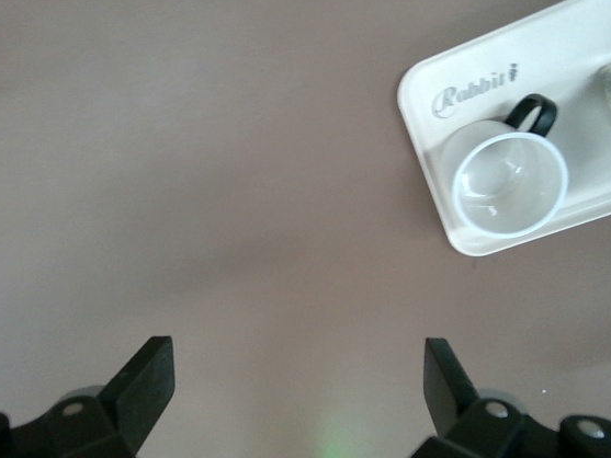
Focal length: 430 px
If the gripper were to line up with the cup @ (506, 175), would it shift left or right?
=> right
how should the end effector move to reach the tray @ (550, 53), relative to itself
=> right: 8.7 in; up: 7.1 in; forward: 9.9 in
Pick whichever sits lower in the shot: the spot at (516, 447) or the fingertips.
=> the spot at (516, 447)
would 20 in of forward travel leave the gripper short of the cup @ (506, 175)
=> no
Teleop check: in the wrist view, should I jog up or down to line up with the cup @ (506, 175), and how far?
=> up: 2.5 in
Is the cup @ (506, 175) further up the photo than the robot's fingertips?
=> yes
